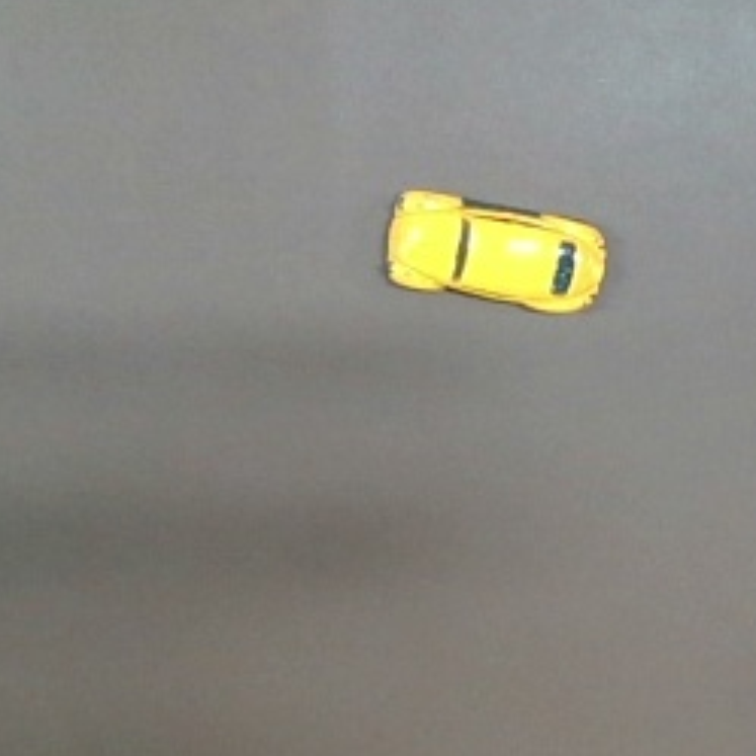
Not the length, the width: how wide is the small car seen at x=496, y=253 in millimeters? A rough figure will do. The physical width of the small car seen at x=496, y=253 comes out to 42 mm.
Give an estimate of the overall length of the small car seen at x=496, y=253. [millimeters] A rough figure will do. Measured along its longest side, the small car seen at x=496, y=253 is about 110 mm.
How far away from the viewer does the small car seen at x=496, y=253 sit in millimeters? A rough figure will do. The estimated depth of the small car seen at x=496, y=253 from the camera is 569 mm.
